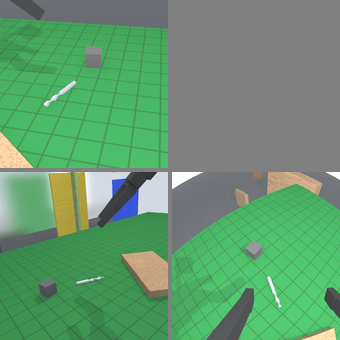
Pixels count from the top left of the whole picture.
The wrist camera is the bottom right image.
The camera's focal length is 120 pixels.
How far forward, along the gripper's axis, is the block at (254, 250) from the tips of the jaws?
Answer: 199 millimeters
does the gripper's pointing line pass within 44 millimeters of the drill bit at (274, 290)
Write 1 for yes and 0 for no.
Answer: 0
Find the gripper displacement, left-right and up-down in the camera view, that aligns it with the block at (254, 250).
Answer: left by 67 millimeters and up by 7 millimeters
Would a 300 millimeters advance of the TCP along its approach vector fall short of the drill bit at (274, 290)? Write 1 for yes and 0 for no.
Answer: 0
